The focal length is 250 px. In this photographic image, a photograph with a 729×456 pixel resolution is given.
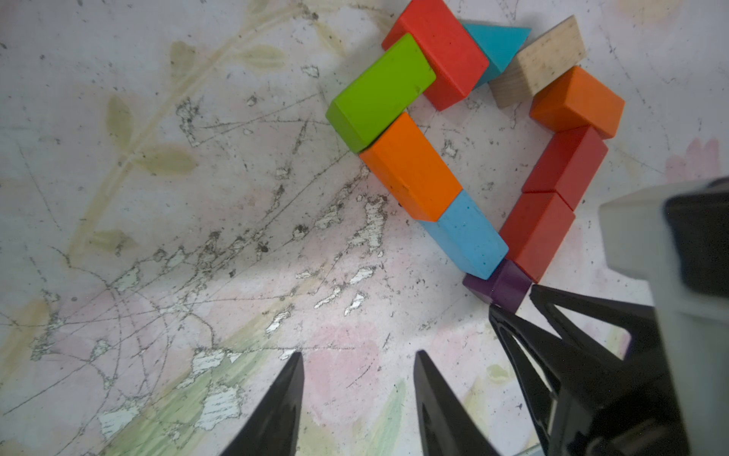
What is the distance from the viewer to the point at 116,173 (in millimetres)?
136

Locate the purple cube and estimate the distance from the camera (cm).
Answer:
(503,286), 18.0 cm

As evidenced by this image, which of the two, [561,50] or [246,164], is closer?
[246,164]

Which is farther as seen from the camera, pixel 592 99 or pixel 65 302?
pixel 592 99

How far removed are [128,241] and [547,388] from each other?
0.258 metres

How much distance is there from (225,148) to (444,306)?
7.36 inches

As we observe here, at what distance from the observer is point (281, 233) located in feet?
0.536

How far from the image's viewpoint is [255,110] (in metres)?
0.153

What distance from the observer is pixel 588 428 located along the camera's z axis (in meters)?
0.109

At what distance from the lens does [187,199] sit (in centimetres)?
14.7

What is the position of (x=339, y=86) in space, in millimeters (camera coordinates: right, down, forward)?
(-13, -83, 166)

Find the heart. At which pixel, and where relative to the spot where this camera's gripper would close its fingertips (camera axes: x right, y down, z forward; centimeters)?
[469,233], offset (7.3, -4.4, 7.5)

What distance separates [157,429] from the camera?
0.497ft

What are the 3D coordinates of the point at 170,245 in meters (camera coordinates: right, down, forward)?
(-0.108, 0.012, 0.146)

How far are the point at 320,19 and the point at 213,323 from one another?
0.188m

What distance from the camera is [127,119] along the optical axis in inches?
5.36

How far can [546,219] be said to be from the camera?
188mm

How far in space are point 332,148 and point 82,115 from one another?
0.130 m

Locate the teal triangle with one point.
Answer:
[496, 43]
